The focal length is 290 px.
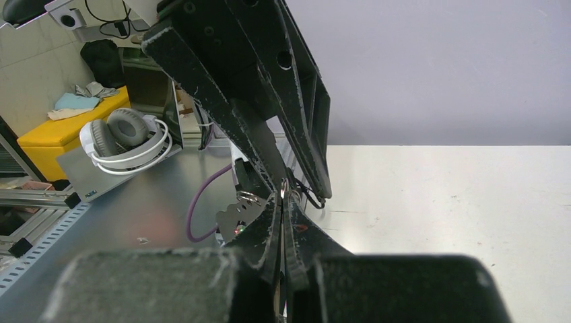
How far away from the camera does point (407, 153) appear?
61.1 cm

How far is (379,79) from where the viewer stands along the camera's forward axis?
62.6 centimetres

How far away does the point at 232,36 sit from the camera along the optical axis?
155 millimetres

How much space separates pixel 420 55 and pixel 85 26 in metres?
0.72

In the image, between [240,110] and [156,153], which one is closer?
[240,110]

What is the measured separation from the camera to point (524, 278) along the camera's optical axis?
14.55 inches

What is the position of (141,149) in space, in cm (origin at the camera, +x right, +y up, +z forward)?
(-32.7, 3.2, 65.5)

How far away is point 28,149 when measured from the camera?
1949 millimetres

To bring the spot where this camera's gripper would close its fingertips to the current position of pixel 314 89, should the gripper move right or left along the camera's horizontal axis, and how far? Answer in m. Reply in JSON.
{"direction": "right", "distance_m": 0.019}

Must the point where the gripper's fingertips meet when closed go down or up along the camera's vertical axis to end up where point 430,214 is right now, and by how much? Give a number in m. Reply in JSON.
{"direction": "down", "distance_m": 0.064}

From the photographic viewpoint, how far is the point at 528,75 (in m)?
0.56

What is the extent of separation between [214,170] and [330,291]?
64.5 centimetres

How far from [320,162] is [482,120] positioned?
2.047 feet

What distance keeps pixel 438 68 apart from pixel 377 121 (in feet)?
0.55

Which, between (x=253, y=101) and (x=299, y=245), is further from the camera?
(x=253, y=101)

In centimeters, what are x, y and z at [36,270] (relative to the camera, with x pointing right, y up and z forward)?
(-42.7, -18.2, 49.3)

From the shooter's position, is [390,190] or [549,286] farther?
[390,190]

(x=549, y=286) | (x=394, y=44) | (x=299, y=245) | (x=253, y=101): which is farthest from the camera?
(x=394, y=44)

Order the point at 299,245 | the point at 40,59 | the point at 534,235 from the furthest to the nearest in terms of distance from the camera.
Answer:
the point at 40,59 → the point at 534,235 → the point at 299,245

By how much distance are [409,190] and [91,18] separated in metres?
0.74

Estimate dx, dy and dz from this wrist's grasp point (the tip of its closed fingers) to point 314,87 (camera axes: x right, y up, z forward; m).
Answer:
(0.019, 0.066, 0.035)

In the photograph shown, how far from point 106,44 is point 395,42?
266.1 centimetres

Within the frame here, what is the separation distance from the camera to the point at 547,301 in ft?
1.13

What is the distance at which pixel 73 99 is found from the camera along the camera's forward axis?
224.6cm

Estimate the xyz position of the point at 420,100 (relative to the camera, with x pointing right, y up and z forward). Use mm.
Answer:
(295, 139, 636)

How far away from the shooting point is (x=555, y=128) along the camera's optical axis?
0.61 metres

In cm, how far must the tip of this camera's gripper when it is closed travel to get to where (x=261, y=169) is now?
3.2
